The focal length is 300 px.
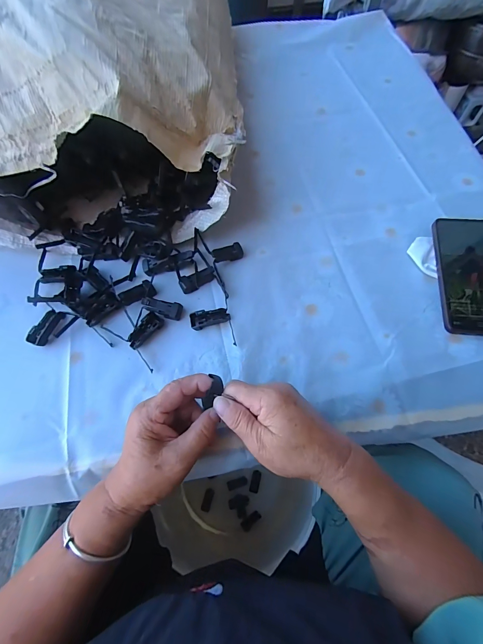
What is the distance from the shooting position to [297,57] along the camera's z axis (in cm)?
62.0

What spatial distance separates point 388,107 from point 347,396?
0.561 metres

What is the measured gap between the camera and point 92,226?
414 mm

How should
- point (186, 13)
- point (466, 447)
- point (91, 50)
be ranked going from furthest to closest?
point (466, 447)
point (186, 13)
point (91, 50)

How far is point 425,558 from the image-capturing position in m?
0.236

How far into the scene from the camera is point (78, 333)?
1.192 feet

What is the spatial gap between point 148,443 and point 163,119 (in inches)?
12.37

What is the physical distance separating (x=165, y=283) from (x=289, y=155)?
0.312 metres

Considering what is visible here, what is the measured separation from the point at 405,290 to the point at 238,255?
225 millimetres

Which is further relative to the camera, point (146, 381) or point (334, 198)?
point (334, 198)

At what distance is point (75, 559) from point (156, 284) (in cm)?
28.3

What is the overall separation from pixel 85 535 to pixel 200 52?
19.89 inches

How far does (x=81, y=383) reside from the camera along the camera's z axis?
338mm

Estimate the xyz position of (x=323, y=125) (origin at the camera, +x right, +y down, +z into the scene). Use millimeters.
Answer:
(149, -355, 544)

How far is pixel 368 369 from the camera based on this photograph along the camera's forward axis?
0.345m

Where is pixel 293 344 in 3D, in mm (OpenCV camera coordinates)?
(63, 27, 361)

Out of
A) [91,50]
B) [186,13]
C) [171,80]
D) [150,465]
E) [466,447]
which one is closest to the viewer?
[150,465]

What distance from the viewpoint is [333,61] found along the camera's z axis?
2.034 ft

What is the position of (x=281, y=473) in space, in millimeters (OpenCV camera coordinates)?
(33, 125, 248)

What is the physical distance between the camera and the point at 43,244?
399 mm

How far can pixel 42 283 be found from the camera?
0.387 m

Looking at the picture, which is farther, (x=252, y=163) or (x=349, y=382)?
(x=252, y=163)

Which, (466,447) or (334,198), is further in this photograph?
(466,447)
